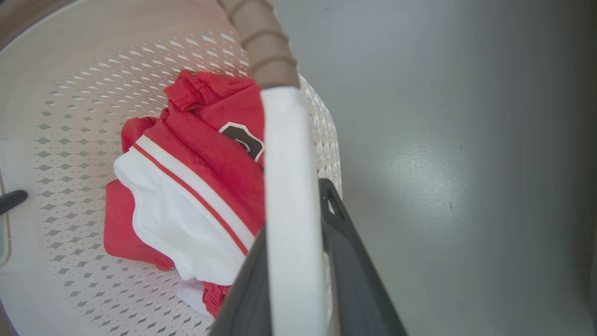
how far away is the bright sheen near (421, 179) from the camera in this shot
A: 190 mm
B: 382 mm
A: 190 mm
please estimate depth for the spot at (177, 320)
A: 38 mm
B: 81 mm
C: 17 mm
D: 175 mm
D: 175 mm
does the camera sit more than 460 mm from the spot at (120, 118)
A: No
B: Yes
A: No
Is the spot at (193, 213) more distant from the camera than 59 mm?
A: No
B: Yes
B: Yes
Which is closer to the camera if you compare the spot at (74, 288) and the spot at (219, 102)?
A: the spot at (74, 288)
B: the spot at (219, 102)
B: the spot at (219, 102)
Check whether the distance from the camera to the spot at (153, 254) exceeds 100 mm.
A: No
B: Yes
B: Yes
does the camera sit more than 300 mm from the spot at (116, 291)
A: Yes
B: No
B: No
